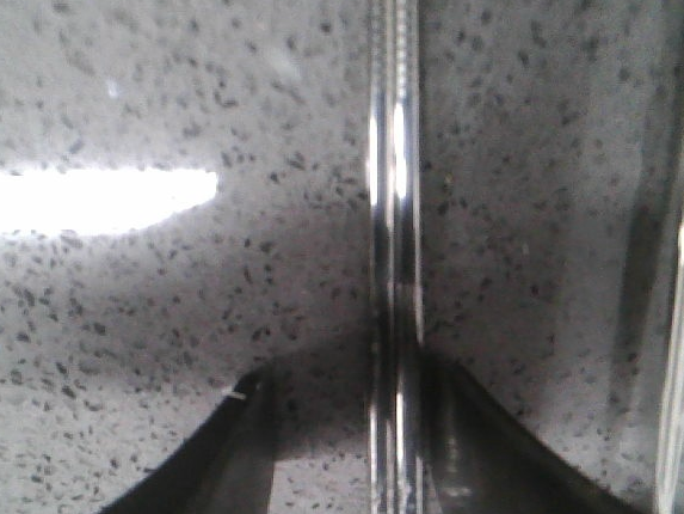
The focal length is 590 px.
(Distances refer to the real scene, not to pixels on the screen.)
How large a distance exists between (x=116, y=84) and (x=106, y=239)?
28 millimetres

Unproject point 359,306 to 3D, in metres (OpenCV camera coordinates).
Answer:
(0.004, 0.010, 0.118)

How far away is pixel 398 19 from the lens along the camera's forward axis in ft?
0.33

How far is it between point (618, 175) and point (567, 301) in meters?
0.03

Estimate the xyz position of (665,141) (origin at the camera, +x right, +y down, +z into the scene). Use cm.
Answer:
(6.1, -2.2, 11.1)

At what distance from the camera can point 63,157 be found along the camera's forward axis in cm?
10.3

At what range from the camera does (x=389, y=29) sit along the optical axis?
10.0cm

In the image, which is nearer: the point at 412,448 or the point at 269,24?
the point at 269,24

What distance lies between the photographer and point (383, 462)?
0.13 metres

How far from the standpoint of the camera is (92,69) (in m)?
0.10

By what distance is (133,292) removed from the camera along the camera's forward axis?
112 millimetres

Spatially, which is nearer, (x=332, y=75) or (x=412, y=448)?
(x=332, y=75)

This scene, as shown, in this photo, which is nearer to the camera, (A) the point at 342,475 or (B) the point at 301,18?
(B) the point at 301,18

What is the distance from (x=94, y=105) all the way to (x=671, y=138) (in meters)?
0.10

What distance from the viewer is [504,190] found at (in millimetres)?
112

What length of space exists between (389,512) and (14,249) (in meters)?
0.10

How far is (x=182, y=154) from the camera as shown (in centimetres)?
10.4

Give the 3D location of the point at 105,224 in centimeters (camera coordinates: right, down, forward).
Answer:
(-4.3, -0.6, 10.7)

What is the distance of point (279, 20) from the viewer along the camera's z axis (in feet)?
0.32

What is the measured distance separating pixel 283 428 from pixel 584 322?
6.7 centimetres

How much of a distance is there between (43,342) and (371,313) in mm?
64
